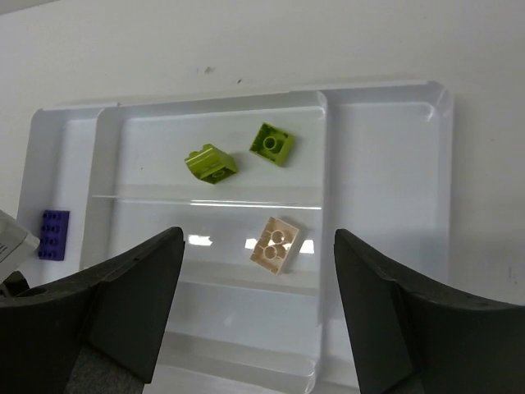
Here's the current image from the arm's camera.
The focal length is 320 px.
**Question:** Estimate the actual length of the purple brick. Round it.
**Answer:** about 6 cm

